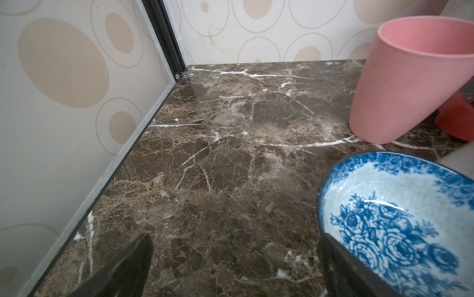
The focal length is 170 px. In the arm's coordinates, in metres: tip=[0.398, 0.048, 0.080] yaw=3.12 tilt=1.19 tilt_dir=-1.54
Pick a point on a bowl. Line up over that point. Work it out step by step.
Bowl: at (395, 203)
Spot straight below the gripper: (245, 265)
Gap right in the picture ≈ 0.136 m
Gap up in the picture ≈ 0.036 m
Picture right, in the arm's axes = (cos(yaw), sin(yaw)) = (cos(3.12), sin(3.12)) = (-1.000, 0.022)
Picture up, in the arm's axes = (-sin(yaw), cos(yaw)) = (-0.022, -1.000)
Move = gap right × picture right + gap up × picture up = 0.136 × (-1.000, 0.022) + 0.036 × (-0.022, -1.000) = (-0.137, -0.033) m
Target = tip + move = (0.398, 0.048) + (-0.137, -0.033) = (0.261, 0.015) m
Length of the move = √((-0.137)² + (-0.033)²) = 0.141 m
Already lined up (within 0.02 m)? 0.141 ≥ 0.02, so no
